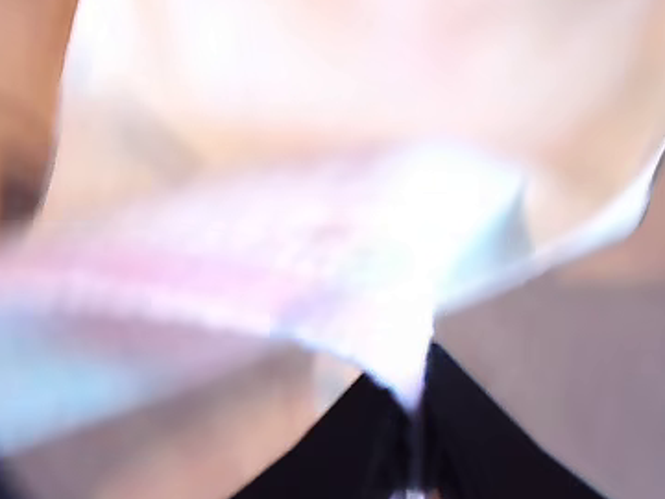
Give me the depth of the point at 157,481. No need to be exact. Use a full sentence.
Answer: In this image, the depth of the point at 157,481 is roughly 313 millimeters.
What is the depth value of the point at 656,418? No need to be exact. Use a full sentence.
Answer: The distance between the camera and the point at 656,418 comes out to 312 millimeters.
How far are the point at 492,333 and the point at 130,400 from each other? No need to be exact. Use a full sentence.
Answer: As the crow flies, the point at 492,333 to the point at 130,400 is 135 millimeters.
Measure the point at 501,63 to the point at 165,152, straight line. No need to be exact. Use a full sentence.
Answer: The direct distance between the point at 501,63 and the point at 165,152 works out to 133 millimeters.
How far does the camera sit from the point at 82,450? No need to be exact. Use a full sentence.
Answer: The range from the camera to the point at 82,450 is 313 millimeters.
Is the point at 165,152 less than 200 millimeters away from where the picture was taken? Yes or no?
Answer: No
